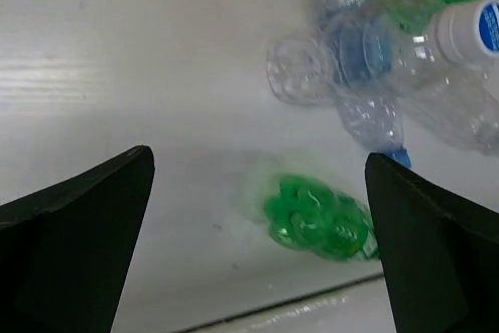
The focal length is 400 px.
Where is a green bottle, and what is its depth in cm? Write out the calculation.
Position in the image: (315, 219)
Opposite edges: (314, 253), (332, 189)
Size in pixels = √((332 - 314)² + (253 - 189)²) = 66 px
Physical size ≈ 5.5 cm
Distance = focal length · physical size / size in pixels = 400 · 5.5 / 66 = 33.3 cm
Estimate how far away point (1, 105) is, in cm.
27.3
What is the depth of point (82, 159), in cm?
29.6
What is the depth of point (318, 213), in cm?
31.5
